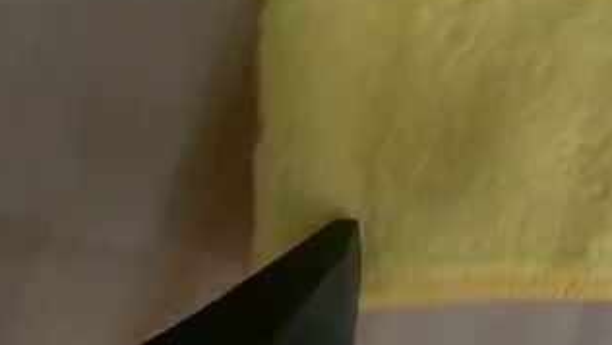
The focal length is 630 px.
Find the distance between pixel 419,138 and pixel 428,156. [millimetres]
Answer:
4 millimeters
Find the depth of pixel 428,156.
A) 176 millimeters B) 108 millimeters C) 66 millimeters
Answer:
B)
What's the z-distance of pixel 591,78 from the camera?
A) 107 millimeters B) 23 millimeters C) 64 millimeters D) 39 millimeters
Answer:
A)
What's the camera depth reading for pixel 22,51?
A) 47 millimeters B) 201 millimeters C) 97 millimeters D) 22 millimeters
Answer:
C)
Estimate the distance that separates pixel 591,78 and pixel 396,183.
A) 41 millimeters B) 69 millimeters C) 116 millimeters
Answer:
A)
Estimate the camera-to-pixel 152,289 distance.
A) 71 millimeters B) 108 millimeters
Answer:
B)
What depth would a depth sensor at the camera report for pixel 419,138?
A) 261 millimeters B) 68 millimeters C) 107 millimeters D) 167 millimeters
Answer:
C)
